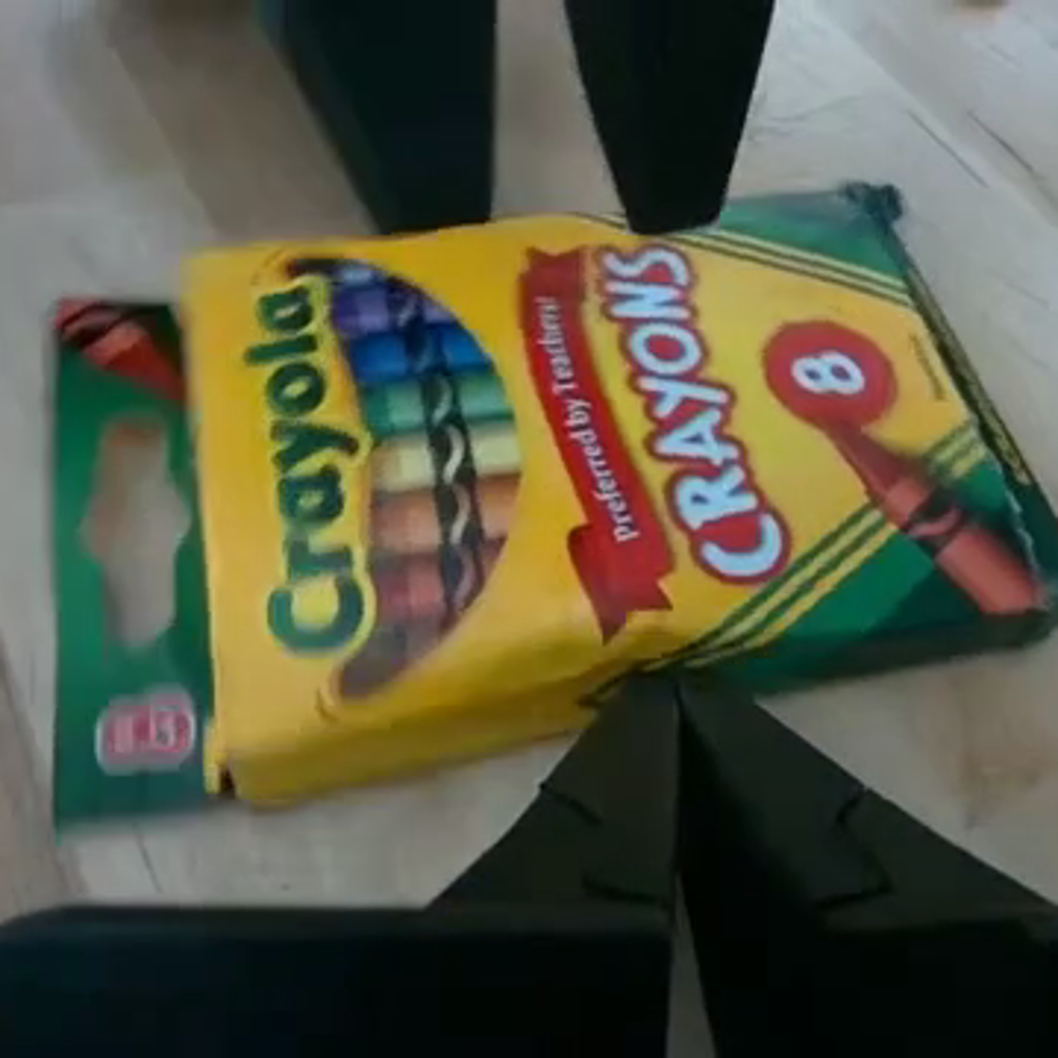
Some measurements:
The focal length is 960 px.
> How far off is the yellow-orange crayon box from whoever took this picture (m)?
Maybe 0.107 m.
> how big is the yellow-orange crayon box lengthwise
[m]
I'd put the yellow-orange crayon box at 0.098 m.
